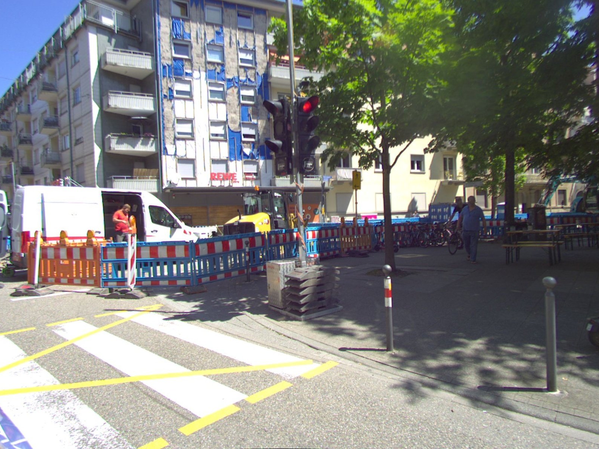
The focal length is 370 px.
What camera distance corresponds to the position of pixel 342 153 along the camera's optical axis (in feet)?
103

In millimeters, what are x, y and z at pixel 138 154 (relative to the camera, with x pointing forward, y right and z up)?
(25558, -11235, 4722)

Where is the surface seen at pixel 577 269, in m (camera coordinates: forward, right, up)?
(8.17, 5.89, -0.94)

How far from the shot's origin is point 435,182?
3529 cm

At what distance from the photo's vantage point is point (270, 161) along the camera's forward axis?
28.5 metres

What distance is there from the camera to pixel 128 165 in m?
25.8

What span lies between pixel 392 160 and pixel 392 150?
0.23 m

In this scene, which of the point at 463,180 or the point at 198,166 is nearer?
the point at 198,166

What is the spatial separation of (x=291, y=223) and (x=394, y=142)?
536 centimetres

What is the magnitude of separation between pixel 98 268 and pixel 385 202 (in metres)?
26.6

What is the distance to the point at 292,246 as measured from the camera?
10.1m

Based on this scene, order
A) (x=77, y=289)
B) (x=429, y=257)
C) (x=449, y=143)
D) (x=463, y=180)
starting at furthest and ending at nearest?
(x=463, y=180), (x=449, y=143), (x=429, y=257), (x=77, y=289)

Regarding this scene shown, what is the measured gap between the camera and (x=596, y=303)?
18.1 ft

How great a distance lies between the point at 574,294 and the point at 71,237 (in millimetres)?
11441

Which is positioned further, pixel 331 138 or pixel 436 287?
pixel 436 287

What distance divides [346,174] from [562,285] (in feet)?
78.4

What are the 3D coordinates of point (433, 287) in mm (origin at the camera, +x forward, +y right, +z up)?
(7188, 2536, -1160)

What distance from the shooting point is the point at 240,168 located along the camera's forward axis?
27523mm

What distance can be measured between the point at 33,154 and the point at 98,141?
56.6ft

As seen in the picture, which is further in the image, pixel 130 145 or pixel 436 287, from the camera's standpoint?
pixel 130 145

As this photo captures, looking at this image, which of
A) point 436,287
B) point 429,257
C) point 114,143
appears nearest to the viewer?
point 436,287

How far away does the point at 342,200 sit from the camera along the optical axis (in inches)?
1225

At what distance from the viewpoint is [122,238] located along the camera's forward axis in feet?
37.1
